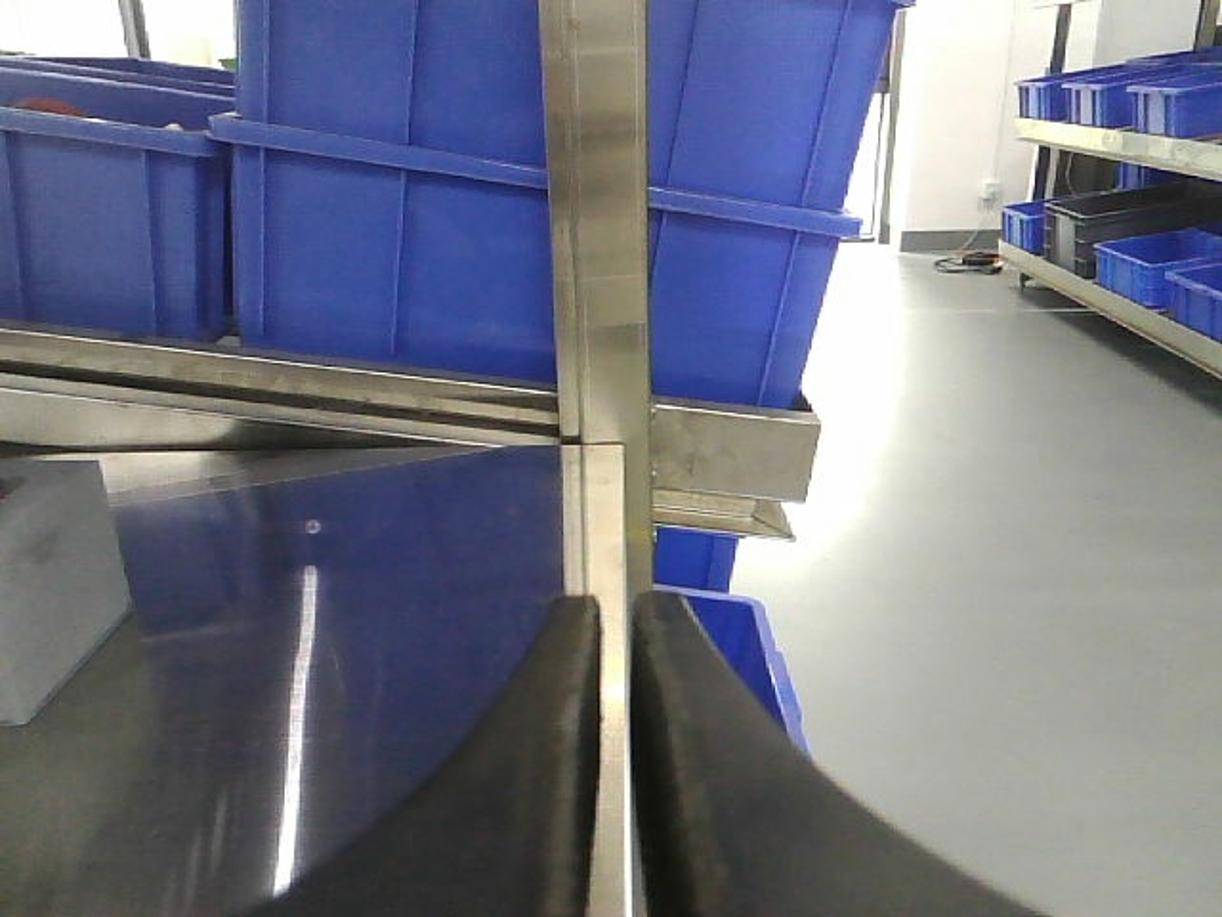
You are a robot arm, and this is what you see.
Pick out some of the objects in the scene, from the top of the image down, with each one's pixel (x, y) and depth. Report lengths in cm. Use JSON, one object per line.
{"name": "blue plastic bin", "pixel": [758, 100], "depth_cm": 67.3}
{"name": "blue plastic bin", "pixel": [117, 224], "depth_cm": 71.1}
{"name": "blue plastic bin", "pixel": [350, 247], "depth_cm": 71.3}
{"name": "blue plastic bin", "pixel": [1137, 268], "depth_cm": 320.0}
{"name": "blue plastic bin", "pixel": [1196, 291], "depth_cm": 290.2}
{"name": "gray box", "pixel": [63, 585], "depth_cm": 41.0}
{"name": "blue plastic bin", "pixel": [739, 629], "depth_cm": 126.2}

